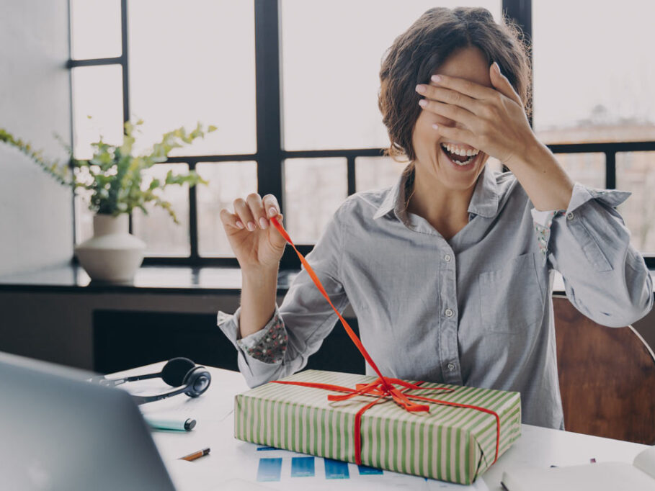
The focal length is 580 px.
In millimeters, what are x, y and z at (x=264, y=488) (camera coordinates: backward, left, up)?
(-630, 68, -264)

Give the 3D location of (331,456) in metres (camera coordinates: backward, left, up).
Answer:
(-0.76, 0.00, -0.28)

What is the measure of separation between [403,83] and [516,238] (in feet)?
1.22

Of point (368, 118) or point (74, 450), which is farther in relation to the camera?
point (368, 118)

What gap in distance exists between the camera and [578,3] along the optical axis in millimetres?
2413

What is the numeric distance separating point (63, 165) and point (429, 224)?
243 centimetres

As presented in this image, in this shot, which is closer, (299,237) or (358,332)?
(358,332)

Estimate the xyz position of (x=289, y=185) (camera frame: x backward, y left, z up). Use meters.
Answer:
(-2.77, 0.18, 0.29)

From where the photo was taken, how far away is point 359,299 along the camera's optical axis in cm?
123

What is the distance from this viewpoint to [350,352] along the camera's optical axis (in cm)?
224

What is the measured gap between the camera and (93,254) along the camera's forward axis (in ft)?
7.86

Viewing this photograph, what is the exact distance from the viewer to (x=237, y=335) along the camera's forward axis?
1120 millimetres

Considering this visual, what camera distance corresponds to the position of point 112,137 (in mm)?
2964

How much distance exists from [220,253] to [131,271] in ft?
1.70

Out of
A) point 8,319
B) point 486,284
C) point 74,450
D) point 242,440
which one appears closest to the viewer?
point 74,450

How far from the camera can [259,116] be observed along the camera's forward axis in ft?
9.02

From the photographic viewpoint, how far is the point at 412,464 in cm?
70

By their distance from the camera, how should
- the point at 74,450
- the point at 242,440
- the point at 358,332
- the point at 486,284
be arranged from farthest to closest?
the point at 358,332
the point at 486,284
the point at 242,440
the point at 74,450

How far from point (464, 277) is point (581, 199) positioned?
29cm

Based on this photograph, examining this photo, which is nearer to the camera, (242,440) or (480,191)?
(242,440)

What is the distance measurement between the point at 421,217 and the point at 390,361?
11.9 inches

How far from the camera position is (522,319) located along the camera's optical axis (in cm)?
112

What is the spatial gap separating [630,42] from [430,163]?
5.67 feet
